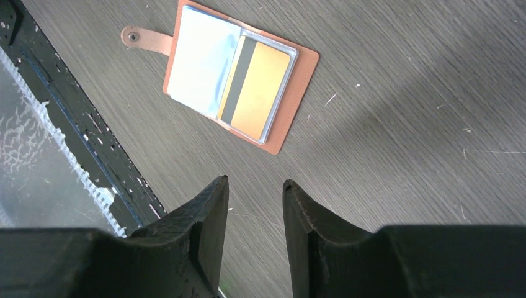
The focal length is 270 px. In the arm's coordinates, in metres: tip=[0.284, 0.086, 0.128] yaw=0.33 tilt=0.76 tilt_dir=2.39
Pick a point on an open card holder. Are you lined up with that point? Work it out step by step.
Open card holder: at (238, 78)
Spot straight below the gripper: (308, 146)
Error right in the image: about -0.068 m
Error up in the image: about 0.063 m
Image right, in the arm's axes = (cos(yaw), sin(yaw)) = (cos(0.33), sin(0.33)) = (0.946, 0.324)
Image up, in the arm's axes = (-sin(yaw), cos(yaw)) = (-0.324, 0.946)
Move = error right * image right + error up * image up = -0.068 * (0.946, 0.324) + 0.063 * (-0.324, 0.946) = (-0.085, 0.038) m
Target = tip + move = (0.284, 0.086) + (-0.085, 0.038) = (0.199, 0.124) m
Distance to move = sqrt((-0.085)^2 + 0.038^2) = 0.093 m
Lined up (within 0.02 m)? 0.093 >= 0.02, so no
